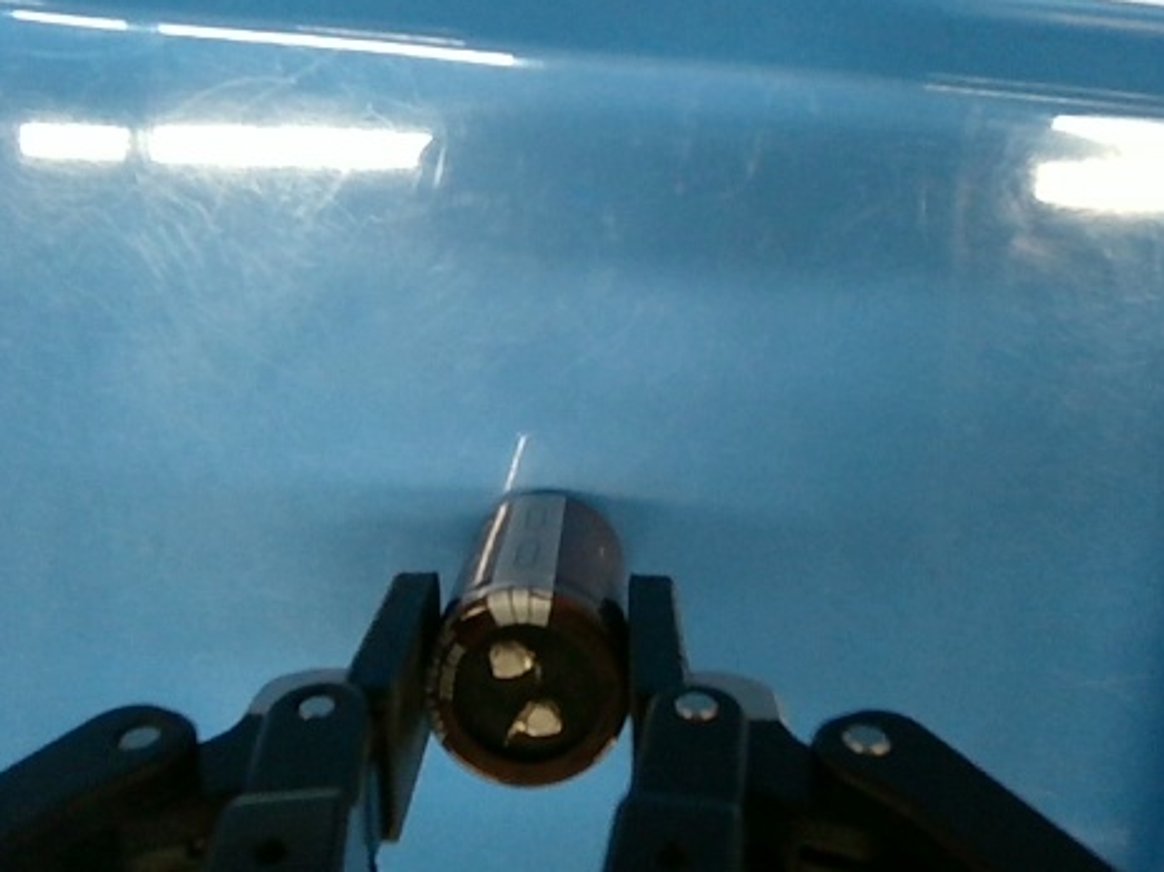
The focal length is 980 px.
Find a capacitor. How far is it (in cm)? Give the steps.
Location: (529, 667)
Endpoints: (438, 638), (624, 638)
Size in pixels = 624 - 438 = 186 px
Actual size ≈ 2.7 cm
Distance from the camera = focal length × actual size / size in pixels = 980 × 2.7 / 186 = 14.2 cm
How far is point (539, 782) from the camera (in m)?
0.140
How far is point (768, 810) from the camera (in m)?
0.107
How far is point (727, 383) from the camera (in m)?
0.182
